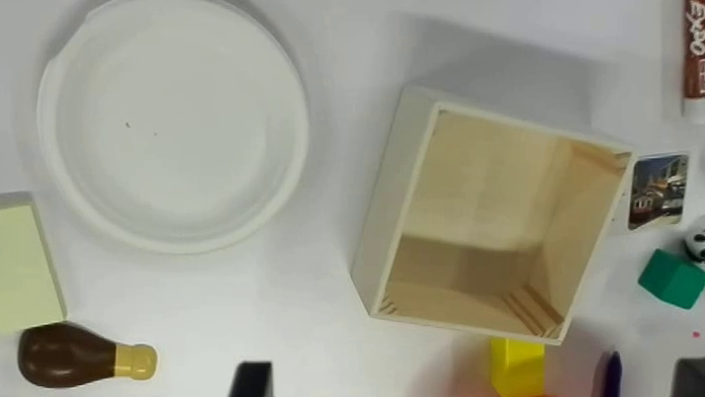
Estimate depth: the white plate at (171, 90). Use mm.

Somewhere near 426mm.

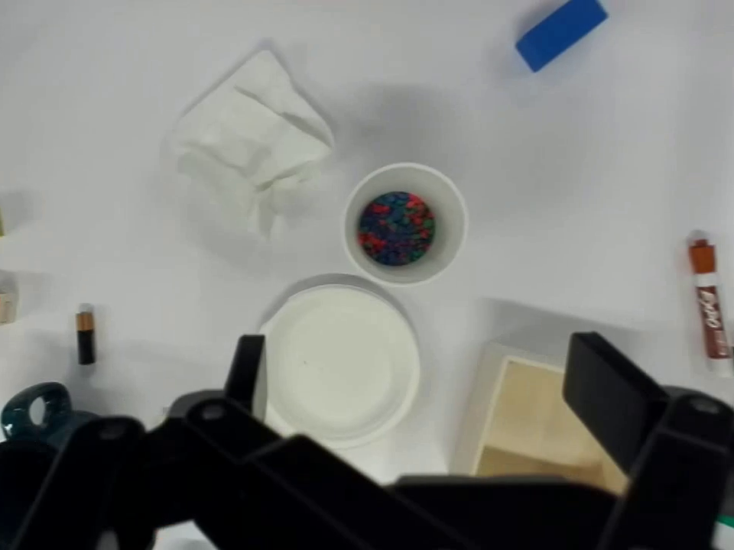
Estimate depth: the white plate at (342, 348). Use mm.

Somewhere near 514mm.

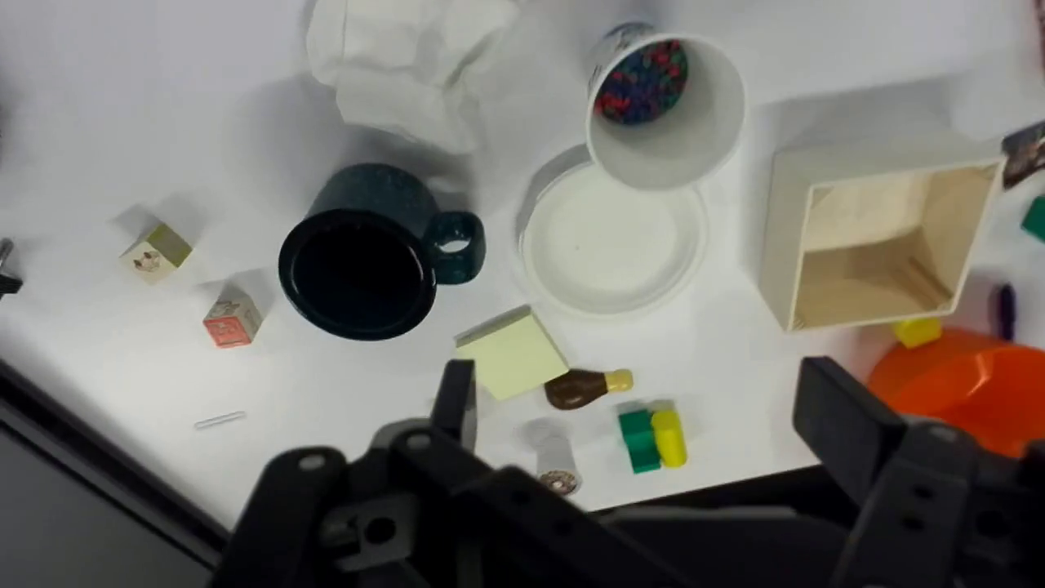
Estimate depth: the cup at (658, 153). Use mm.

Somewhere near 377mm.

